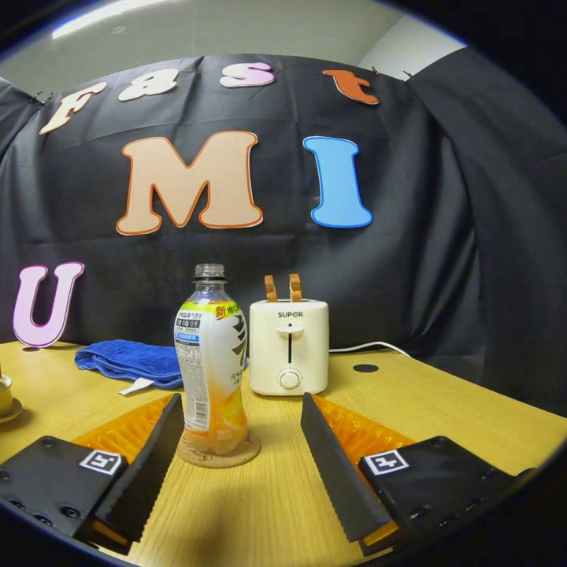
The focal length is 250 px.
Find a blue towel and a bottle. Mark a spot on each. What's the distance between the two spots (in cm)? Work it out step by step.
Blue towel: at (123, 359), depth ≈ 40.8 cm
Bottle: at (210, 324), depth ≈ 17.3 cm
Difference in the image plane ≈ 23.4 cm
Depth difference = 40.8 - 17.3 = 23.5 cm
Total distance = √(difference in the image plane² + depth difference²) = √(23.4² + 23.5²) = 33.2 cm
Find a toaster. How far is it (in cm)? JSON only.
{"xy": [287, 325], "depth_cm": 31.5}
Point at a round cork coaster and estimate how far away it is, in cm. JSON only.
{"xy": [213, 461], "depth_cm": 17.8}
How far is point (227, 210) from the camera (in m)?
0.501
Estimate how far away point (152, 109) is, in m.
0.485
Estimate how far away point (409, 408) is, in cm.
24.5
